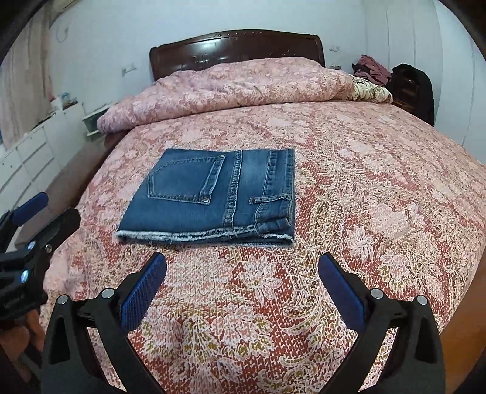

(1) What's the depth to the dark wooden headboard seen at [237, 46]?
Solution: 135.2 cm.
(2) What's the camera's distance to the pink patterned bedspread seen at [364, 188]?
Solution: 29.8 cm.
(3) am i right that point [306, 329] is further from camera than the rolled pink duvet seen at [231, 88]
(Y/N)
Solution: N.
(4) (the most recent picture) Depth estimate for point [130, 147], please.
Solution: 56.6 cm.
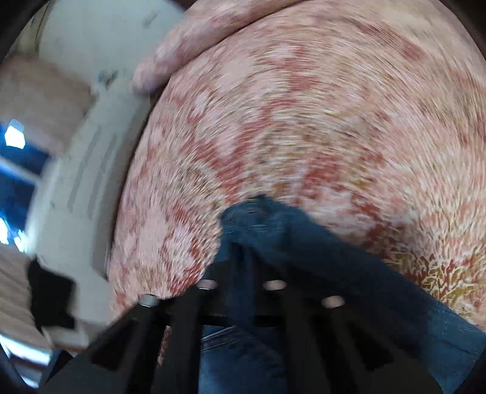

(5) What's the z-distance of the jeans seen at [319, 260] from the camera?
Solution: 9.3 cm.
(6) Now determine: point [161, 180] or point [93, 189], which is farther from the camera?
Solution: Point [93, 189].
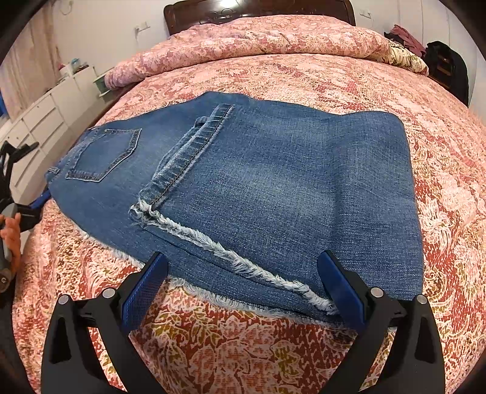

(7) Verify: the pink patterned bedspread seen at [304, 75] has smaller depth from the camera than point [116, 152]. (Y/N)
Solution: N.
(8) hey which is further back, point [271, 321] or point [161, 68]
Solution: Point [161, 68].
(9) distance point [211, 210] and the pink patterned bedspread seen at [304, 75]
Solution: 37.7 cm.
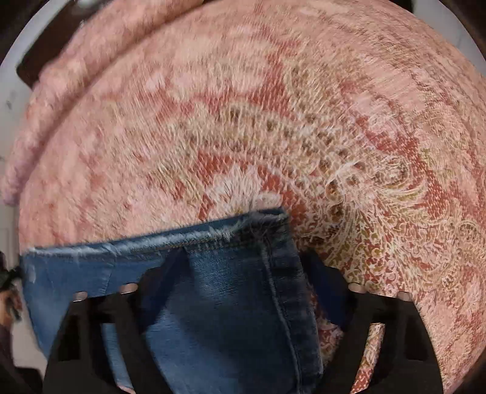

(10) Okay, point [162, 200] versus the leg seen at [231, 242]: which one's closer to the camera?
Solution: The leg seen at [231, 242].
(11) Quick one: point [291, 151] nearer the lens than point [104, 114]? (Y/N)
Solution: Y.
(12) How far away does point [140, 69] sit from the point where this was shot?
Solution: 22.6 cm.
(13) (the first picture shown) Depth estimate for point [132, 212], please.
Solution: 26.9 cm.
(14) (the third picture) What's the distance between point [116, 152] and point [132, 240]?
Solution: 15.8 cm.
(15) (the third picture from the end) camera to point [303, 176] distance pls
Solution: 12.2 cm.
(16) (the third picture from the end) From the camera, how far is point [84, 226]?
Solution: 98.4 cm.
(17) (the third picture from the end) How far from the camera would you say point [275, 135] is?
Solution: 15.0 cm.
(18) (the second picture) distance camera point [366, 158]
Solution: 9.6 cm.
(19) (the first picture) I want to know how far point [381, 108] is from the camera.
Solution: 79.7 cm.
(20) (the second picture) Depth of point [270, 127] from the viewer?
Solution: 15.7 cm.
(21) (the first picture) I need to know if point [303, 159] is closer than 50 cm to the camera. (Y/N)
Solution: Y.
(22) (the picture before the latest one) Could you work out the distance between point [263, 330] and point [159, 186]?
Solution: 14.2 cm.
